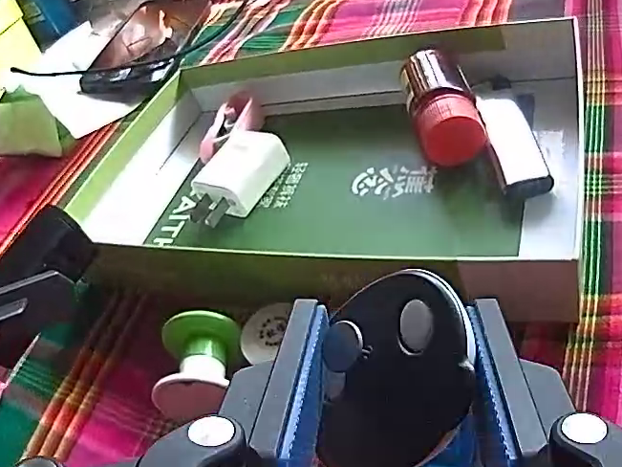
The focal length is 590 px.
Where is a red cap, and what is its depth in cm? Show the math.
Pixel: (448, 126)
Edge pixels: (435, 97), (463, 161)
Size in pixels = √((463 − 435)² + (161 − 97)²) = 70 px
Physical size ≈ 3.1 cm
Depth = focal length × physical size / size in pixels = 590 × 3.1 / 70 = 26.1 cm
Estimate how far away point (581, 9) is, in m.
0.345
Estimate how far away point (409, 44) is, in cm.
30.1
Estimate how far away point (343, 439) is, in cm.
10.9
